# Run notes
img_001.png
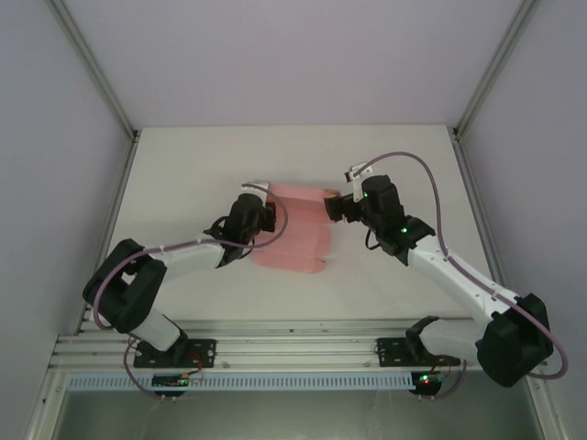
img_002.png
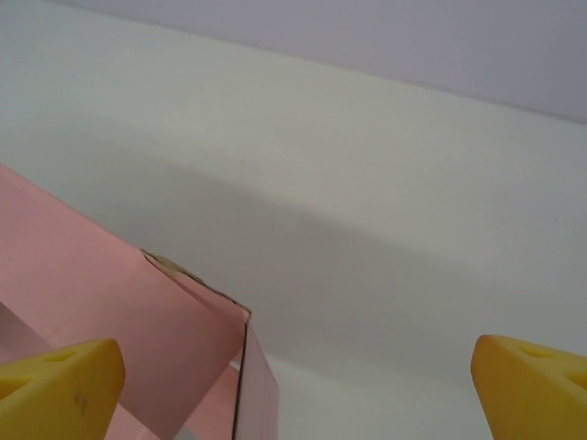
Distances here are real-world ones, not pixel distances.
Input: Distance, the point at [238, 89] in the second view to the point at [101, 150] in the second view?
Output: About 184 mm, straight-line.
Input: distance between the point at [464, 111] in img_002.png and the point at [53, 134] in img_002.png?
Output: Close to 501 mm.
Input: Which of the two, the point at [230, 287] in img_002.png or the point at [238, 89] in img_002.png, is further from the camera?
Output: The point at [238, 89] in img_002.png is more distant.
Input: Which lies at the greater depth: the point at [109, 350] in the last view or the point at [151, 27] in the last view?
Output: The point at [151, 27] in the last view is more distant.
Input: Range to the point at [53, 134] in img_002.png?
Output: The point at [53, 134] in img_002.png sits about 416 mm away.
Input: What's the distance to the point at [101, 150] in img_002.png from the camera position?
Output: Somewhere near 403 mm.
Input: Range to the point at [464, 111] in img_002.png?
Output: Maybe 452 mm.
